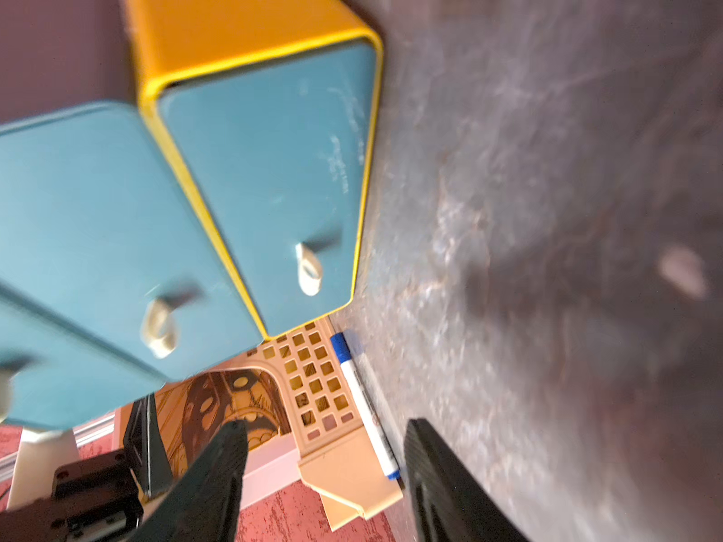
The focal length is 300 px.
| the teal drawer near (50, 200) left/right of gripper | left |
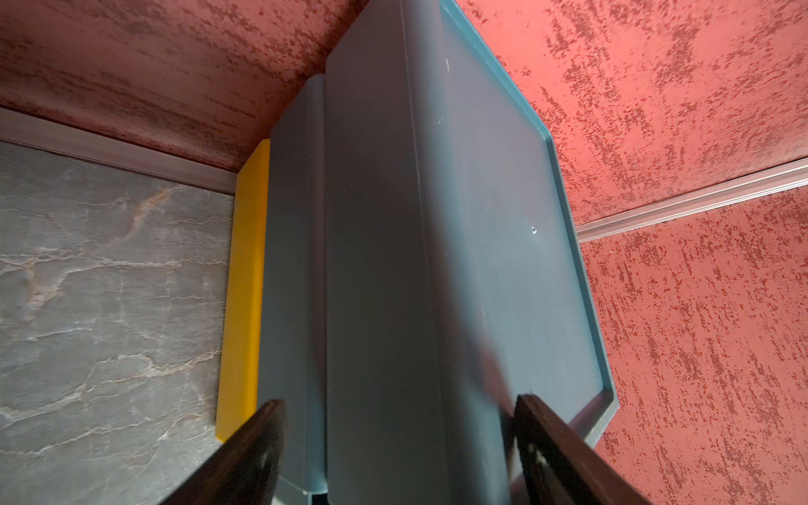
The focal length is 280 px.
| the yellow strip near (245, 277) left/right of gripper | left |
